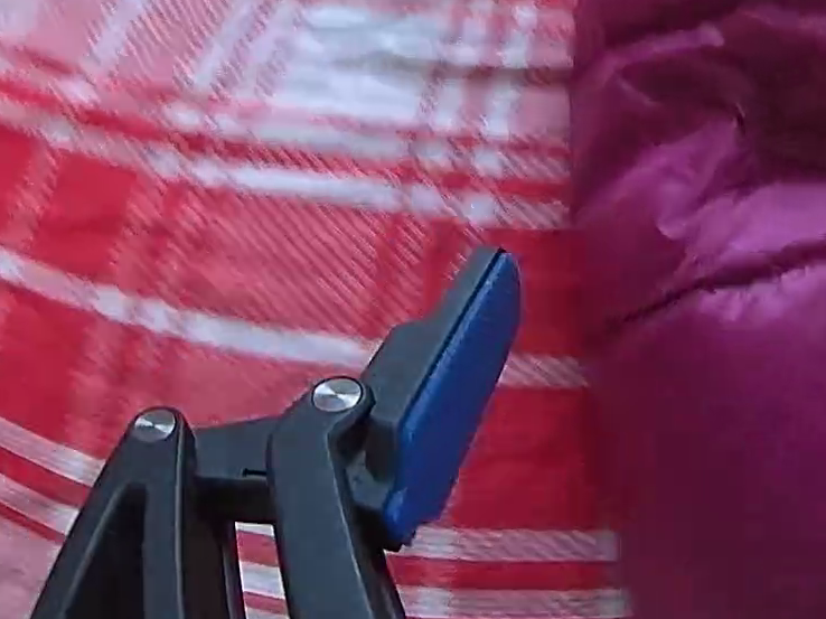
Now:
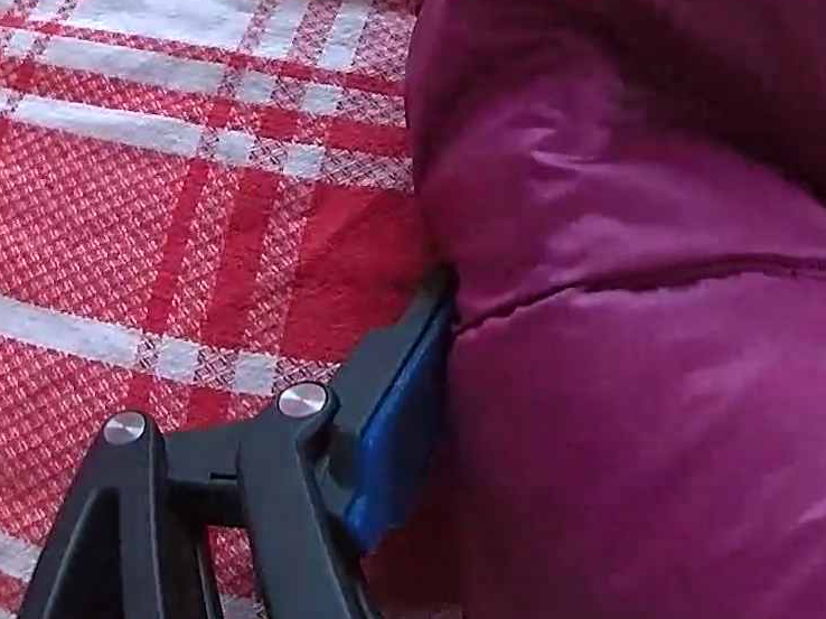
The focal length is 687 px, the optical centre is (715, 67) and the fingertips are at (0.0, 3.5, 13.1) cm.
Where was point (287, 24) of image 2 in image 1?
[452, 101]
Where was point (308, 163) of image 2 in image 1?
[484, 211]
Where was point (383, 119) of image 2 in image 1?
[540, 175]
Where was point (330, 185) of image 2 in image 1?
[504, 226]
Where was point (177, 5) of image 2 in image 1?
[358, 88]
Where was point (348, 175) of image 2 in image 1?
[516, 218]
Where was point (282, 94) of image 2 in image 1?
[457, 158]
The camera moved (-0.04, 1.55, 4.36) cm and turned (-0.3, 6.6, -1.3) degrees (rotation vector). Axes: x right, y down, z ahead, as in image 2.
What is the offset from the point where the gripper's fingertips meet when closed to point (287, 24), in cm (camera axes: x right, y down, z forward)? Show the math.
Same point in image 1: (452, 101)
Lens distortion: too large to triangulate
Estimated depth ≈ 12.7 cm
Right of the camera ≈ -9.3 cm
Down from the camera ≈ -0.9 cm
From the fingertips = (right, down, depth) − fingertips = (-9.3, -0.9, 12.7) − (0.0, 3.5, 13.1) = (-9.3, -4.4, -0.4) cm
Would closing now pinch that exact spot? no
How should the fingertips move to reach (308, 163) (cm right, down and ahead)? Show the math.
Same point in image 1: (484, 211)
Lens distortion: too large to triangulate
Estimated depth ≈ 11.4 cm
Right of the camera ≈ -7.8 cm
Down from the camera ≈ 1.9 cm
From the fingertips = (right, down, depth) − fingertips = (-7.8, 1.9, 11.4) − (0.0, 3.5, 13.1) = (-7.8, -1.6, -1.7) cm
Would closing now pinch that exact spot? no
